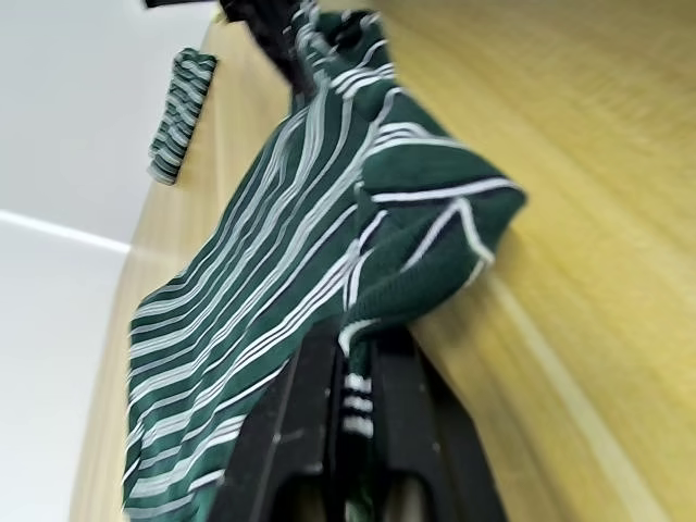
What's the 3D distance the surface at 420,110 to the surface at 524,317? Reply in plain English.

A straight line from the surface at 420,110 to the surface at 524,317 would be 92 millimeters long.

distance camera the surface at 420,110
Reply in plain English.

The surface at 420,110 appears at a camera distance of 131 millimeters.

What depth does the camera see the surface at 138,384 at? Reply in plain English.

The surface at 138,384 sits 279 millimeters from the camera.

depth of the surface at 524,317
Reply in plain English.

The surface at 524,317 has a depth from the camera of 85 millimeters.

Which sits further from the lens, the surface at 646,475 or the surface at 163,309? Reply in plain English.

Out of the surface at 163,309 and the surface at 646,475, the one further from the camera is the surface at 163,309.

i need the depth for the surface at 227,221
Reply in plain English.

The surface at 227,221 lies at roughly 288 millimeters from the camera.

